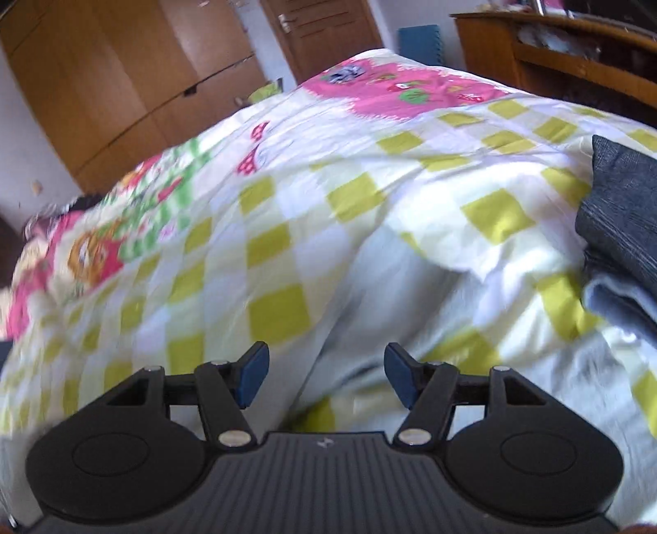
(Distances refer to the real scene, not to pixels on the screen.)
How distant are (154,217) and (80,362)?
31.9 centimetres

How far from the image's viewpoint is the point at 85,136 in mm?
1512

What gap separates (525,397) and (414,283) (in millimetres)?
159

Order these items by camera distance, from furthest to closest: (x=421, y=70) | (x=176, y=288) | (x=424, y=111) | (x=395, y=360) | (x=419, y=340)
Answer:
1. (x=421, y=70)
2. (x=424, y=111)
3. (x=176, y=288)
4. (x=419, y=340)
5. (x=395, y=360)

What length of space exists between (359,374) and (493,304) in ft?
0.345

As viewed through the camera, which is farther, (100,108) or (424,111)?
(100,108)

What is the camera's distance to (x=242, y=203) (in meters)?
0.419

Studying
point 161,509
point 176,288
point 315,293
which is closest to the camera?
point 161,509

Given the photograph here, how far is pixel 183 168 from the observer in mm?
759

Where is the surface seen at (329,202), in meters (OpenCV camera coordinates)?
(0.005, -0.082, 0.336)

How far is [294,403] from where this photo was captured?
193 millimetres

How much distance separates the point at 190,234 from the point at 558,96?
1359mm

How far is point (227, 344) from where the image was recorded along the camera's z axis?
253mm

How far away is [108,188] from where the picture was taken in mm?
1825

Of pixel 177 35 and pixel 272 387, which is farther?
pixel 177 35

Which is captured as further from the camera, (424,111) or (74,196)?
(74,196)

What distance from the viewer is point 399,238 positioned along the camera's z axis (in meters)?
0.252

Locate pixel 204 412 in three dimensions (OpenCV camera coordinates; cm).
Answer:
(-2.9, 3.3, 6.4)

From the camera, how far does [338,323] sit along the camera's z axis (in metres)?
0.223

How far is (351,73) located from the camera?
83.5 centimetres

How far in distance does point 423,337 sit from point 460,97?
1.667 feet

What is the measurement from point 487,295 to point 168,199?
600 millimetres

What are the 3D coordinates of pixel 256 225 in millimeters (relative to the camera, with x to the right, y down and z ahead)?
(-84, -62, 365)
